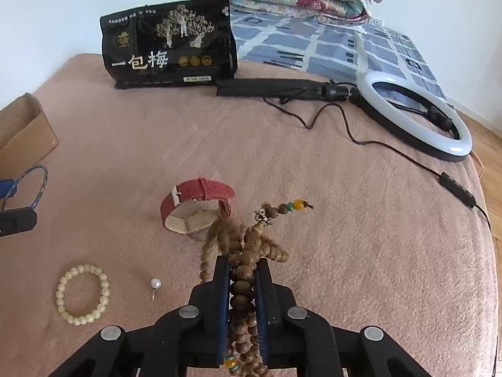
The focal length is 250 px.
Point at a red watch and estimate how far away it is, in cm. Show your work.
Location: (190, 220)
Opposite edges: (164, 199), (230, 214)
Size in pixels = √((230 - 164)² + (214 - 199)²) = 68 px
Actual size ≈ 5.8 cm
Depth = focal length × actual size / size in pixels = 250 × 5.8 / 68 = 21.3 cm
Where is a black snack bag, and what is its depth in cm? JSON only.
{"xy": [179, 43], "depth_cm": 34.3}
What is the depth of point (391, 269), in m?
0.196
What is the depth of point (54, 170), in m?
0.281
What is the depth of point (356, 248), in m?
0.212
